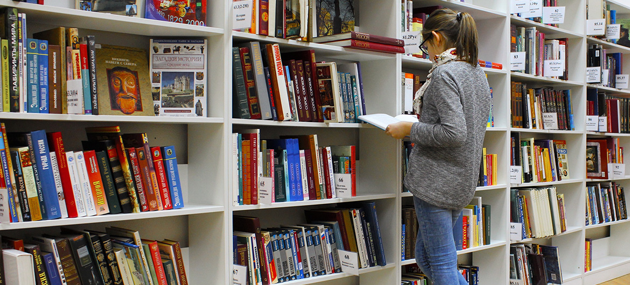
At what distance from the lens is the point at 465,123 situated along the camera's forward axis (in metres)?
1.87

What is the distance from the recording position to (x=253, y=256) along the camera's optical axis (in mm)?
2002

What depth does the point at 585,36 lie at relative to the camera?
3.68 meters

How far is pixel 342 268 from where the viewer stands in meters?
2.23

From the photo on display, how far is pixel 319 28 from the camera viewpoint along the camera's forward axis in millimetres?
2438

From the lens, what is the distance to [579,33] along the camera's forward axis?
364 cm

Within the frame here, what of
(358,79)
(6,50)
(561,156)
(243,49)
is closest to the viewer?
(6,50)

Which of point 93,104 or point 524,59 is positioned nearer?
point 93,104

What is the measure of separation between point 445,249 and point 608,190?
2.74 meters

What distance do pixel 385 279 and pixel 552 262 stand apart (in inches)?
61.0

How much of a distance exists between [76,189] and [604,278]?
3.89 metres

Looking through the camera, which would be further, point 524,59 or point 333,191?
point 524,59

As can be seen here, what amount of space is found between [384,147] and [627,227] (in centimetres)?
298

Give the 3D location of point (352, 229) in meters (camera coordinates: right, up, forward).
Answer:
(0.17, -0.39, 2.32)

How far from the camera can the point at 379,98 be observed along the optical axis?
250 cm

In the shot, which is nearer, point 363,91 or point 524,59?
point 363,91

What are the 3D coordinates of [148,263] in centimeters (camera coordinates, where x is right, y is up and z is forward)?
(-56, -41, 176)

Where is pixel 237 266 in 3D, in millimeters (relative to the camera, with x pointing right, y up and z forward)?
(-281, -451, 1904)

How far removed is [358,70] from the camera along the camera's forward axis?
2338 mm

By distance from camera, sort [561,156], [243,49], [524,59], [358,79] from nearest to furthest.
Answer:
[243,49] < [358,79] < [524,59] < [561,156]

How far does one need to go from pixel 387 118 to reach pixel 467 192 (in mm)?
477

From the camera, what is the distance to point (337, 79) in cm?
221

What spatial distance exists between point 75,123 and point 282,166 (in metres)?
0.77
